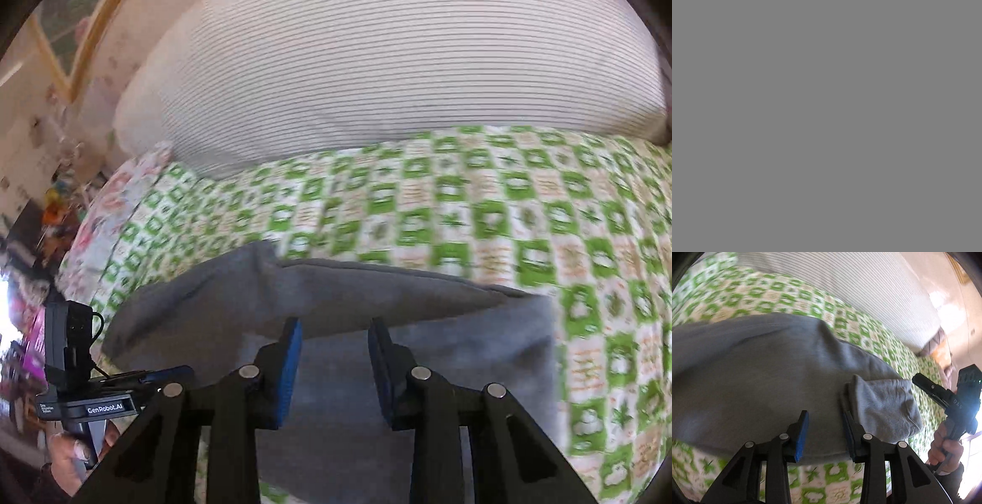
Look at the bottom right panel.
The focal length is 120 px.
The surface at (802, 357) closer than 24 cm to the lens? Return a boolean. true
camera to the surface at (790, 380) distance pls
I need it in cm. 14.4
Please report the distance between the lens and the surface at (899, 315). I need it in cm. 39.6
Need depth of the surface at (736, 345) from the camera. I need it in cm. 11.9
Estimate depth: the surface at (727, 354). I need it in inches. 4.4
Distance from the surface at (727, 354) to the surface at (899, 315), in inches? 24.0
